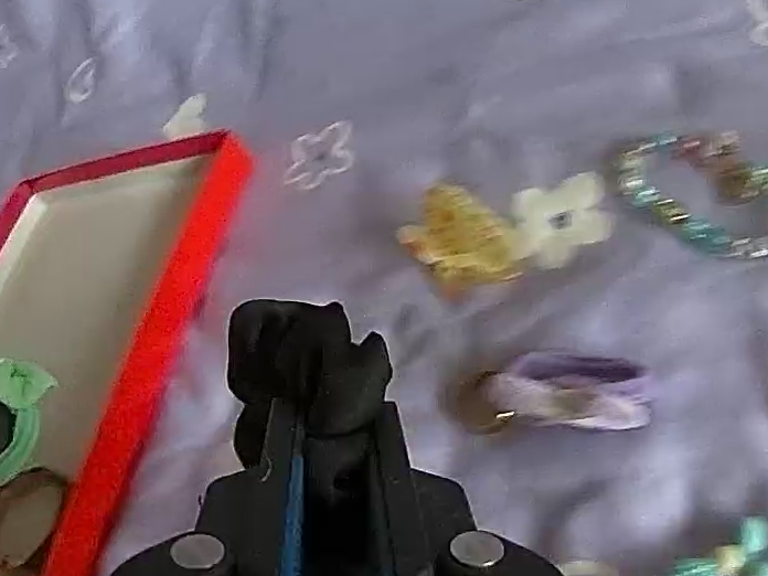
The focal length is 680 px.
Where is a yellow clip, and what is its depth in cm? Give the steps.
Pixel: (460, 234)
Edges: (422, 196), (498, 283)
Size in pixels = sqrt((498 - 422)^2 + (283 - 196)^2) = 116 px
Real size: about 4.4 cm
Depth = focal length * real size / size in pixels = 680 * 4.4 / 116 = 25.8 cm
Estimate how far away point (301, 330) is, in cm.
13.5
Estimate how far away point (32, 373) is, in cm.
20.0
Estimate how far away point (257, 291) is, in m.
0.316
